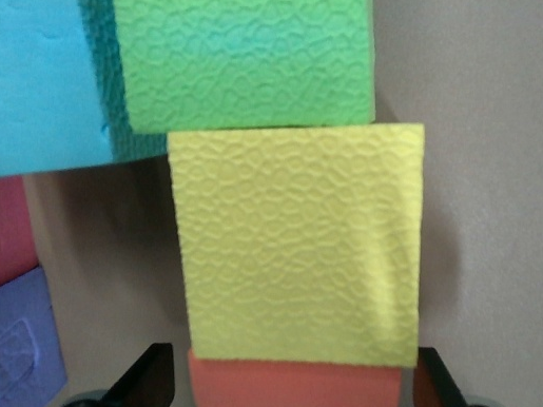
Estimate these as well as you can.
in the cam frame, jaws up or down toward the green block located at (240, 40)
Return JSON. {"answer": "up"}
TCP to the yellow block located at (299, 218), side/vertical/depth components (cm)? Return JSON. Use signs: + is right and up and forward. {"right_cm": 0.6, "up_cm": 6.7, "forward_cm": -6.3}
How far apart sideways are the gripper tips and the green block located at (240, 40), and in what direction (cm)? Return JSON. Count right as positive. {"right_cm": -0.7}
